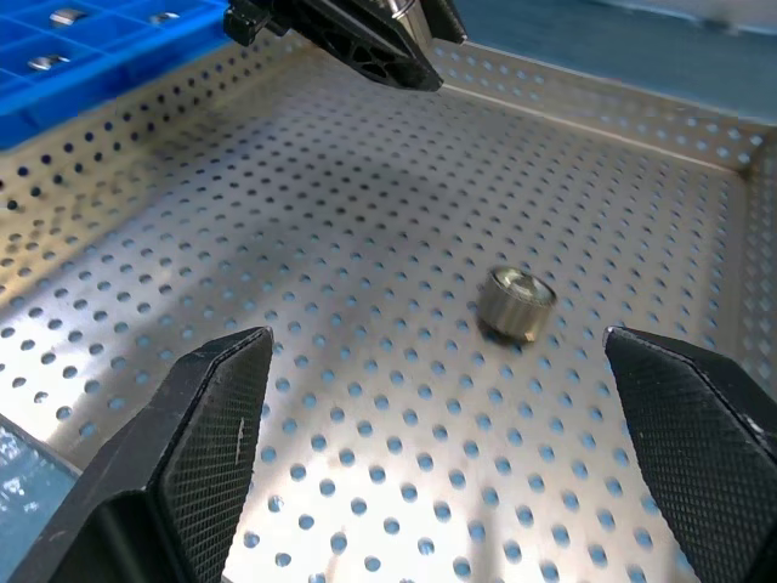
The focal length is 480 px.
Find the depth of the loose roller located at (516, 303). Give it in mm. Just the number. 242
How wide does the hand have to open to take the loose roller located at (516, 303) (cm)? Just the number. 3.9
